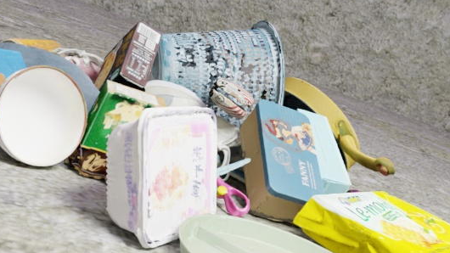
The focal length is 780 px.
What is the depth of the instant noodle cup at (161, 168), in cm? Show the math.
Edge pixels: (157, 106), (156, 247)
Actual size ≈ 14.9 cm
Apparent size = √((157 - 156)² + (247 - 106)²) = 141 px
Depth = focal length × actual size / apparent size = 780 × 14.9 / 141 = 82.4 cm
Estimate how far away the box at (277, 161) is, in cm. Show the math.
Edge pixels: (264, 100), (291, 222)
Actual size ≈ 16.5 cm
Apparent size = √((291 - 264)² + (222 - 100)²) = 125 px
Depth = focal length × actual size / apparent size = 780 × 16.5 / 125 = 103.0 cm
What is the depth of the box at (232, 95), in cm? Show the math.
Edge pixels: (213, 86), (250, 111)
Actual size ≈ 6.6 cm
Apparent size = √((250 - 213)² + (111 - 86)²) = 45 px
Depth = focal length × actual size / apparent size = 780 × 6.6 / 45 = 114.4 cm
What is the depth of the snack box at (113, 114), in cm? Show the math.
Edge pixels: (134, 88), (90, 178)
Actual size ≈ 12.3 cm
Apparent size = √((134 - 90)² + (178 - 88)²) = 100 px
Depth = focal length × actual size / apparent size = 780 × 12.3 / 100 = 95.9 cm
